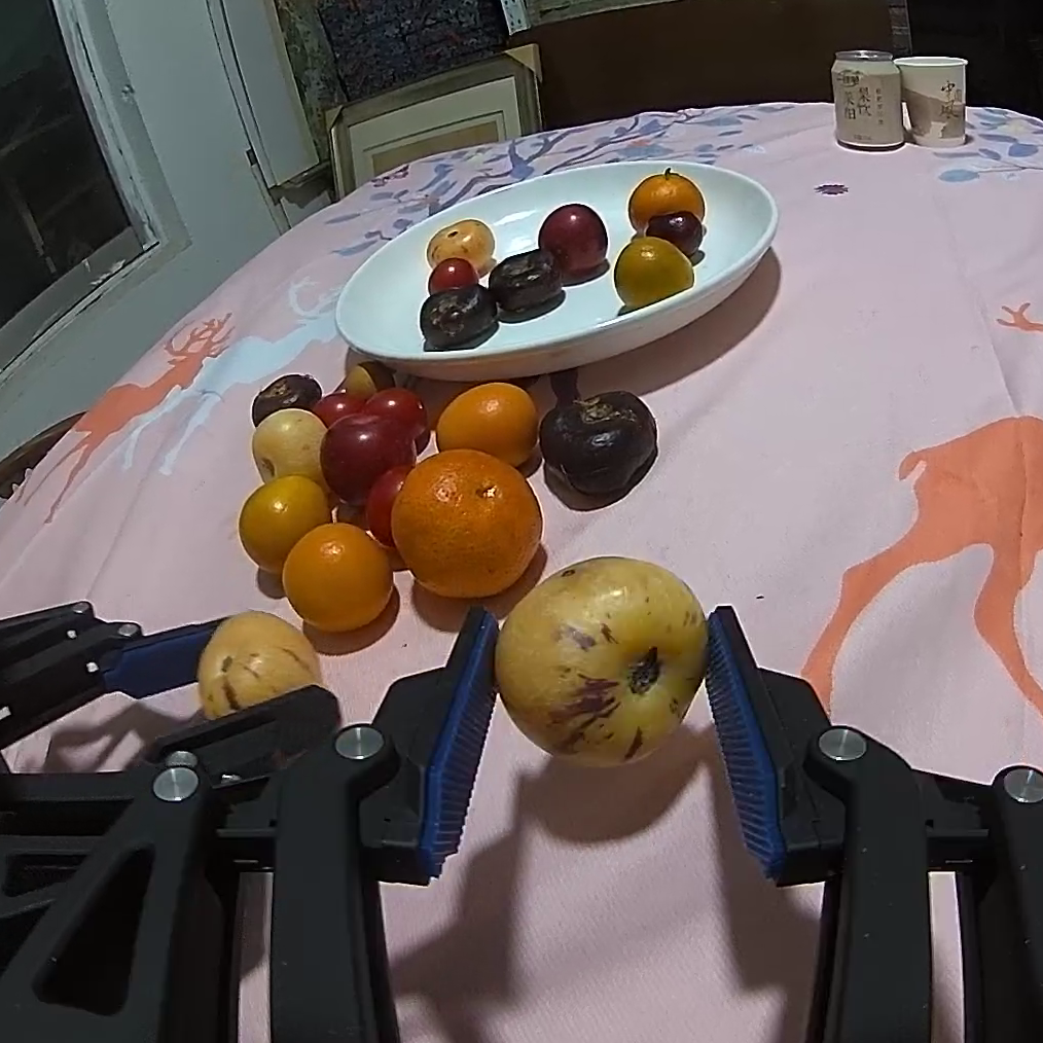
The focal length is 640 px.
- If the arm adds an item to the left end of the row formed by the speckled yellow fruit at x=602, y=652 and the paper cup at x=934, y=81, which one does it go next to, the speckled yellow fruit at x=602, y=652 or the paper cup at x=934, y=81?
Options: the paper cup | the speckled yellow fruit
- the speckled yellow fruit
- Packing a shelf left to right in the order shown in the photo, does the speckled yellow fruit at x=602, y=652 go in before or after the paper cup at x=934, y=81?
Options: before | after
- before
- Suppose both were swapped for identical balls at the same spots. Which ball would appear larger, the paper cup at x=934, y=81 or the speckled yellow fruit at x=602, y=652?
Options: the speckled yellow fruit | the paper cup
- the speckled yellow fruit
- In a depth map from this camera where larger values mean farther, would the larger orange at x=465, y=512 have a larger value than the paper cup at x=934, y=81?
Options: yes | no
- no
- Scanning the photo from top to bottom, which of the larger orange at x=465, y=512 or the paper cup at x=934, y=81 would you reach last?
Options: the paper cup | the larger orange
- the larger orange
